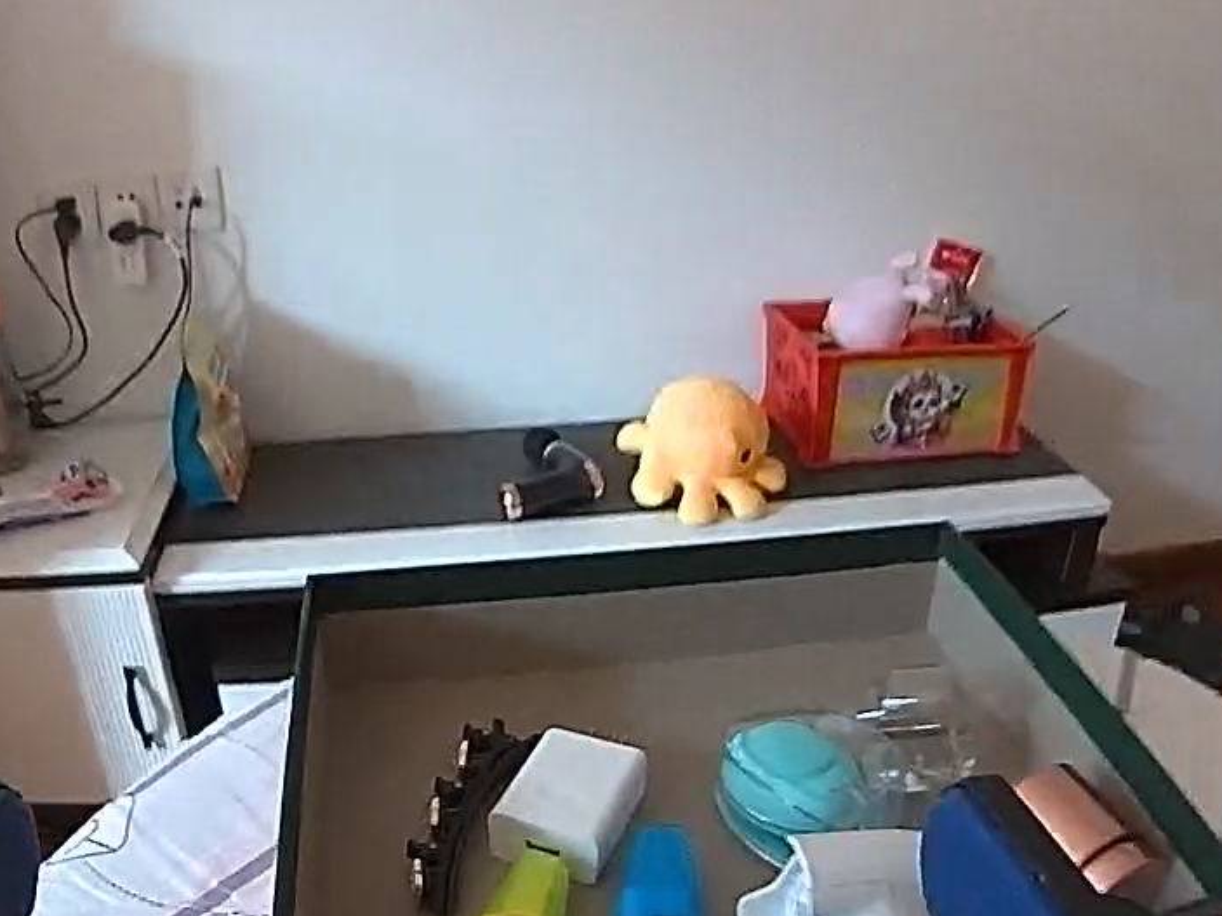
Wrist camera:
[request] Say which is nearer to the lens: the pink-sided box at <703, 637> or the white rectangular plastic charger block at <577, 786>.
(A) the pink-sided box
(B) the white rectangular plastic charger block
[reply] B
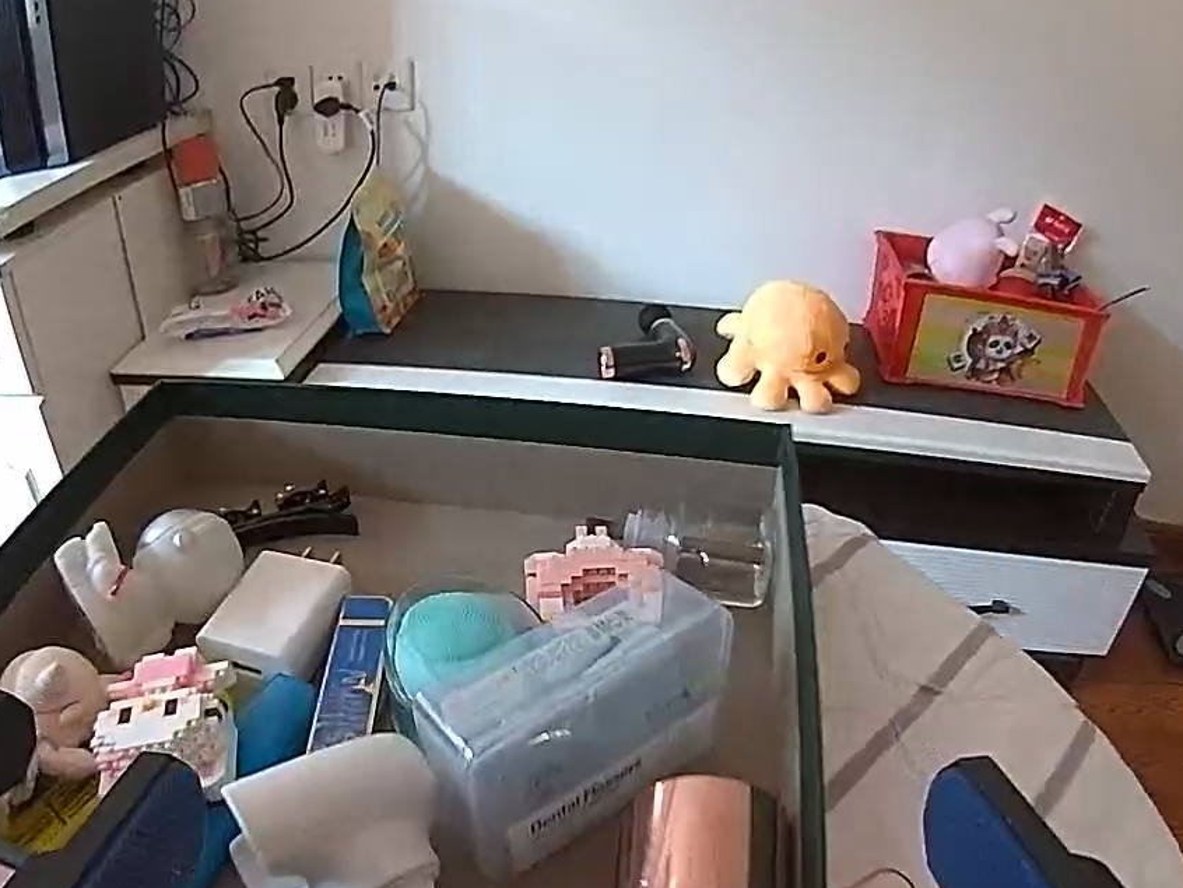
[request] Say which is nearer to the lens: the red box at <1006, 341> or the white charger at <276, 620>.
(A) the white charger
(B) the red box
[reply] A
